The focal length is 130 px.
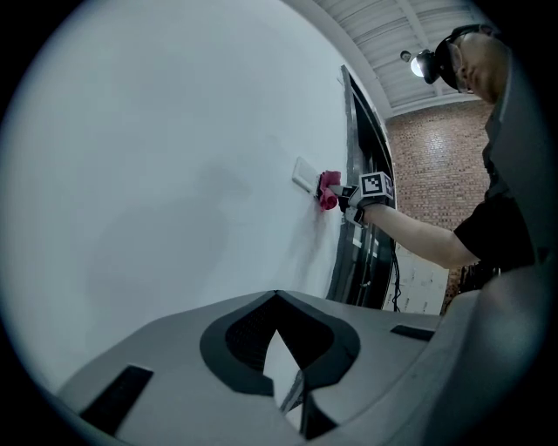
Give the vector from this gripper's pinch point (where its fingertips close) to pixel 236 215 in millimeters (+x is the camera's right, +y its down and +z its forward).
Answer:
(-97, -61, 142)

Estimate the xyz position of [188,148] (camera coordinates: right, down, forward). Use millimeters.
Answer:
(-168, -129, 193)

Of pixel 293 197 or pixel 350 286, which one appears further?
pixel 350 286

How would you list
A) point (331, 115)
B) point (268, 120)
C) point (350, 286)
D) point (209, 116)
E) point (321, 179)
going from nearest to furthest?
1. point (209, 116)
2. point (268, 120)
3. point (321, 179)
4. point (331, 115)
5. point (350, 286)

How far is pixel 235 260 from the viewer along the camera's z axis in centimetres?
24.6

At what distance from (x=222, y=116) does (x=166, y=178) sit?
17.6 cm

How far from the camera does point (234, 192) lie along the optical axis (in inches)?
9.80

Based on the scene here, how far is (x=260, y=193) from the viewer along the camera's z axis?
286 millimetres

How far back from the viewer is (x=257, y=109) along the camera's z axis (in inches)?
11.02

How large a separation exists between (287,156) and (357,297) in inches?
53.62

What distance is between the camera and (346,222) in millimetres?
496

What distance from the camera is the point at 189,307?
0.183 metres

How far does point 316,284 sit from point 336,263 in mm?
128

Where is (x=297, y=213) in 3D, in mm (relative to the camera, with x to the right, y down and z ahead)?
(44, -16, 356)

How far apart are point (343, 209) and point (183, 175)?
0.428 m

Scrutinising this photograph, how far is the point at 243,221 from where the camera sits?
10.24 inches

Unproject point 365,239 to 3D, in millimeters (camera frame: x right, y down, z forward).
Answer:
(817, 190, 1147)

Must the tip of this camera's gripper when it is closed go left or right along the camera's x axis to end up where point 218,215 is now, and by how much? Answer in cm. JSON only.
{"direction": "left", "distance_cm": 12.5}

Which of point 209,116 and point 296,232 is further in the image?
point 296,232

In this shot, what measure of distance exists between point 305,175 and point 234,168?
8.31 inches

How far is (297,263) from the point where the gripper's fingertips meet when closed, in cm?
25.3

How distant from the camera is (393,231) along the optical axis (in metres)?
0.282

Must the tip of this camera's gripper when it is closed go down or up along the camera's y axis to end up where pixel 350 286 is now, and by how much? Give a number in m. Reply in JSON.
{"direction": "down", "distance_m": 0.599}

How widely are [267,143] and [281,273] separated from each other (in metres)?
0.326

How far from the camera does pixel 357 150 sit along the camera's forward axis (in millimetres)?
597

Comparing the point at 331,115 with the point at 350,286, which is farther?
the point at 350,286

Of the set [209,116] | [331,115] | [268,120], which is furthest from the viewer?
[331,115]
